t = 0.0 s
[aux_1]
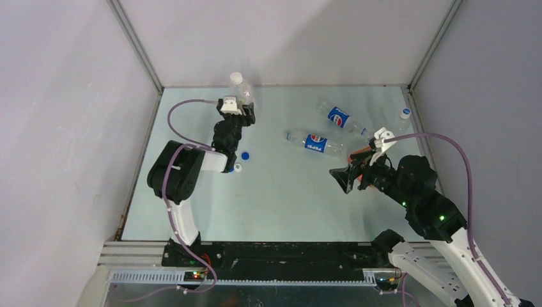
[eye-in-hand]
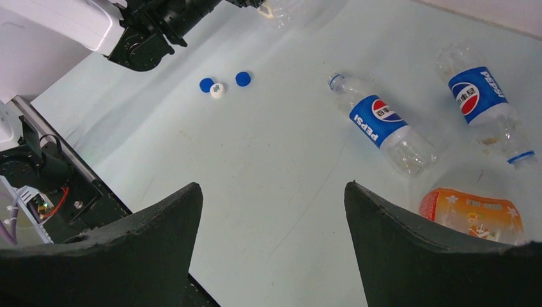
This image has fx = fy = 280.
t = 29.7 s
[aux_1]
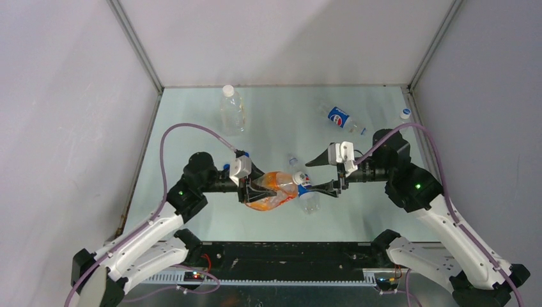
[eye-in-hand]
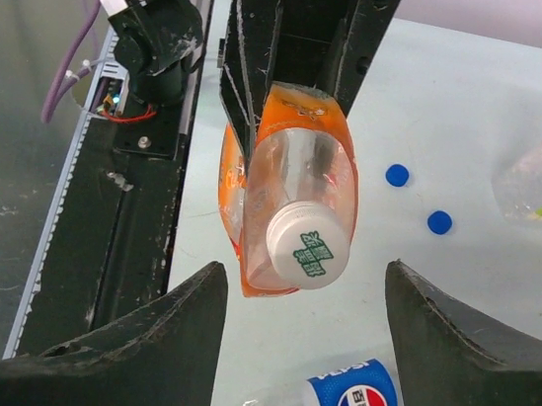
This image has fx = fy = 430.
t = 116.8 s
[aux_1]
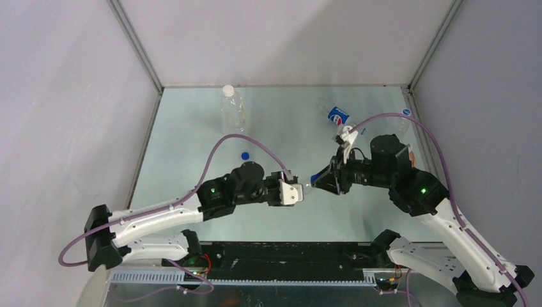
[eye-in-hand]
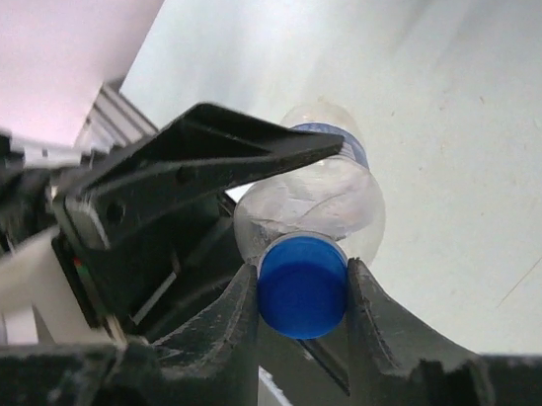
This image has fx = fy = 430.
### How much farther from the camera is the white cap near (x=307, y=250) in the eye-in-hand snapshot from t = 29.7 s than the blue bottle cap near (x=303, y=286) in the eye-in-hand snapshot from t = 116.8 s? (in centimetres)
2.7 cm

